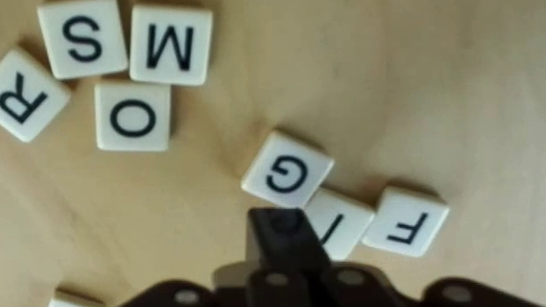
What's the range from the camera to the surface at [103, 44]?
Roughly 14.8 cm.
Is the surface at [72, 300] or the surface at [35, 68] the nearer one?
The surface at [35, 68] is nearer.
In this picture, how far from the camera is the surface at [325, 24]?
Looks like 15.9 cm.
